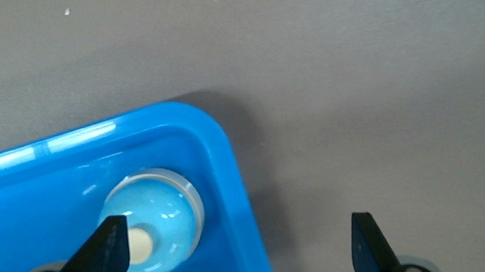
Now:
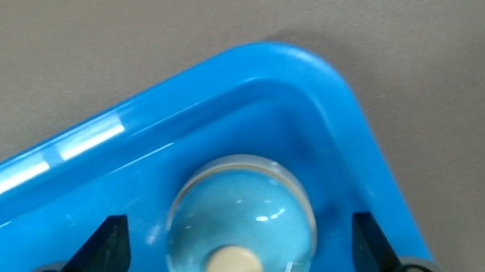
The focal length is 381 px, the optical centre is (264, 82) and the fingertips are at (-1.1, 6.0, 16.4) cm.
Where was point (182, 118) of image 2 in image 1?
[128, 139]
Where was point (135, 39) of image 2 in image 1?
[103, 79]
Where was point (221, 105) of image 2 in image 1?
[152, 134]
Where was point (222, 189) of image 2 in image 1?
[144, 191]
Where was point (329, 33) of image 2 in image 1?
[233, 96]
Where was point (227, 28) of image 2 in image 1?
[165, 82]
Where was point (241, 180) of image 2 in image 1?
[156, 188]
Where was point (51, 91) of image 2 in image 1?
[37, 105]
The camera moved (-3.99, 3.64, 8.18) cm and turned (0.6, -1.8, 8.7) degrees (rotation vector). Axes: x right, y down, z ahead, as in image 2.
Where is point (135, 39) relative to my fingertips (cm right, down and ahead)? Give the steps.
In image 1: (103, 79)
Lens distortion: small
Without the rotation = (103, 79) rotated by (-0.6, 1.8, -8.7) degrees = (119, 106)
Disparity in y = 106 - 39 = 67 px
Pixels from centre = 106 - 82 = 24 px
Depth = (focal length * move down - pixels from centre * move ahead) / disparity = (381 * 3.64 - 24 * 8.18) / 67 = (1386.84 - 196.32) / 67 = 1190.52 / 67 = 17.8 cm
Right of the camera = (x - centre x) * depth / focal length = (135 - 264) * 17.8 / 381 = -6.0 cm
Down from the camera = (y - centre y) * depth / focal length = (39 - 82) * 17.8 / 381 = -2.0 cm
From the fingertips = (right, down, depth) - fingertips = (-6.0, -2.0, 17.8) - (-1.1, 6.0, 16.4) = (-4.9, -8.0, 1.4) cm
Between the fingers? no
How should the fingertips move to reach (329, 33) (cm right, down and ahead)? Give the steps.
In image 1: (233, 96)
Lens distortion: small
Without the rotation = (233, 96) rotated by (-0.6, 1.8, -8.7) degrees = (248, 104)
Disparity in x = 248 - 329 = -81 px
Pixels from centre = 248 - 264 = -16 px
Depth = (focal length * move right - pixels from centre * move ahead) / disparity = (381 * (-3.99) - (-16) * 8.18) / (-81) = (-1520.19 - (-130.88)) / (-81) = -1389.31 / (-81) = 17.2 cm
Right of the camera = (x - centre x) * depth / focal length = (329 - 264) * 17.2 / 381 = 2.9 cm
Down from the camera = (y - centre y) * depth / focal length = (33 - 82) * 17.2 / 381 = -2.2 cm
From the fingertips = (right, down, depth) - fingertips = (2.9, -2.2, 17.2) - (-1.1, 6.0, 16.4) = (4.0, -8.2, 0.8) cm
Between the fingers? no
